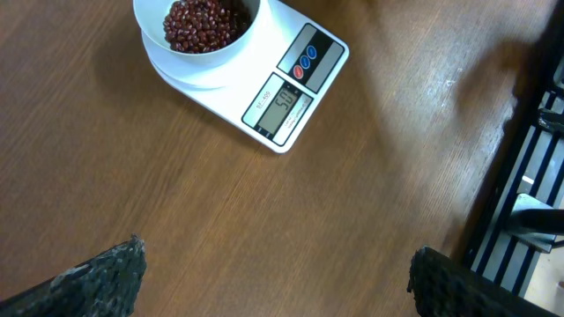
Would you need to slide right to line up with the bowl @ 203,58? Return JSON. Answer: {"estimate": false}
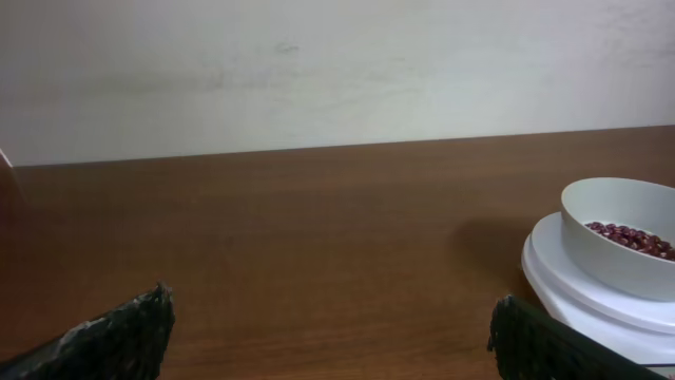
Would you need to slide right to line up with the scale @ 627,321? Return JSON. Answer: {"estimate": true}
